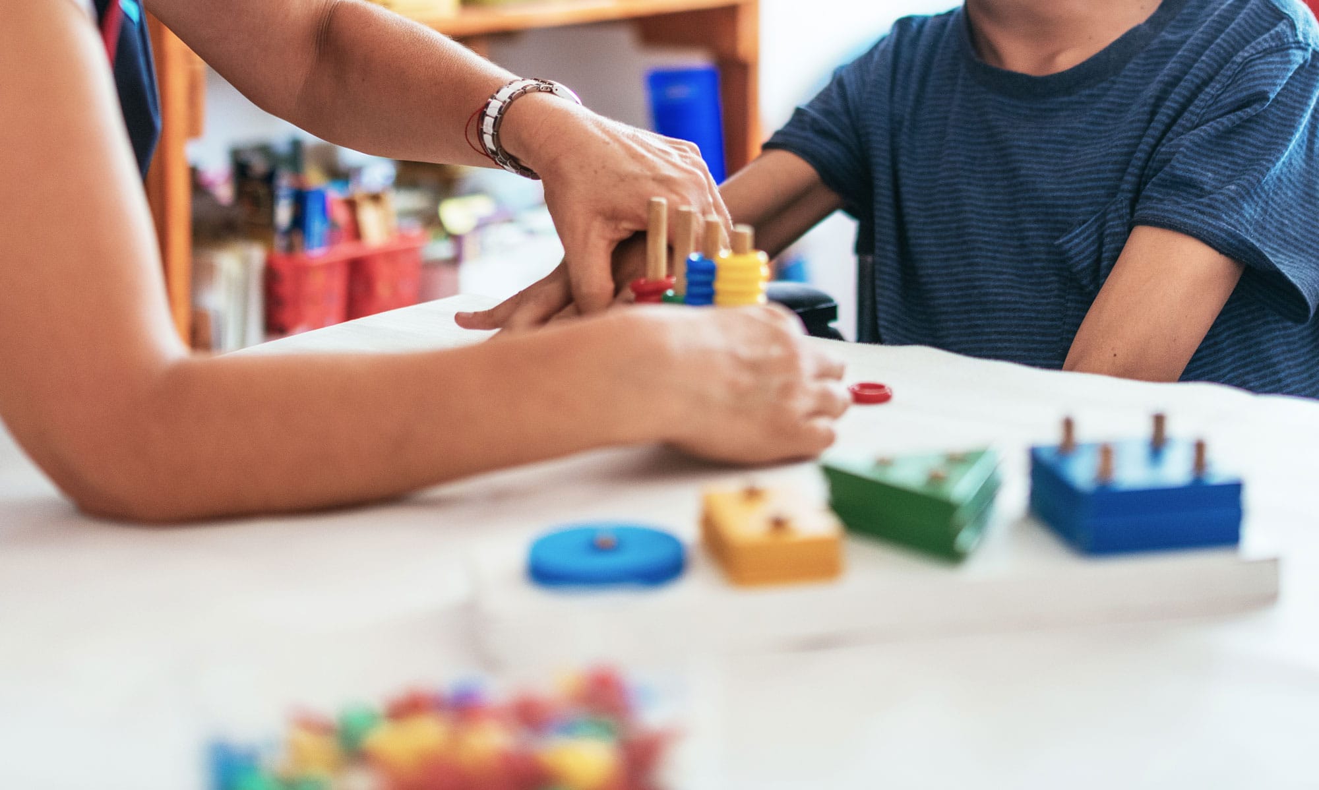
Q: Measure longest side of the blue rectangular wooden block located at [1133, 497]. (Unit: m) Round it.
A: Approximately 0.08 meters.
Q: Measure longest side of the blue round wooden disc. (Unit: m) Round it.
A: Approximately 0.06 meters.
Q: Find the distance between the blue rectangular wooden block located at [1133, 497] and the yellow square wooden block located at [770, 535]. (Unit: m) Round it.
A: Close to 0.14 meters.
